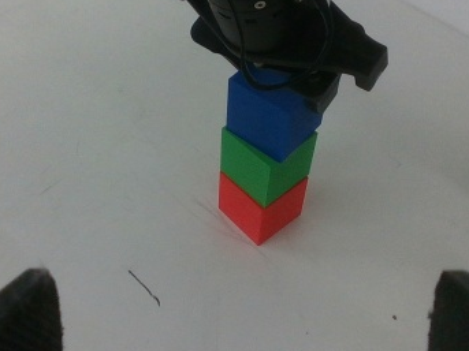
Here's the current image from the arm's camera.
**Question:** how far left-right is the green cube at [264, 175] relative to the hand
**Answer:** Seen from the wrist camera, the green cube at [264, 175] is offset from the fingertips by 3.0 cm right.

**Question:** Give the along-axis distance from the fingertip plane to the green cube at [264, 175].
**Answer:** The gripper's remaining advance to be level with the green cube at [264, 175] is 30.9 cm.

